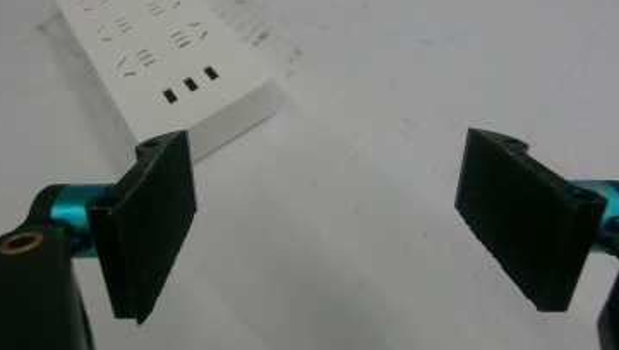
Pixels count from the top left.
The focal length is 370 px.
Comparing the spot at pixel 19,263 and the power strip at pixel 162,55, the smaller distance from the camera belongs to the spot at pixel 19,263.
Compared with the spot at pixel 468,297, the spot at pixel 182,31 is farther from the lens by 0.06m.
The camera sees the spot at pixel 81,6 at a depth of 0.27m.
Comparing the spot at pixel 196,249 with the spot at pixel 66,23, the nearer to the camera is the spot at pixel 196,249.
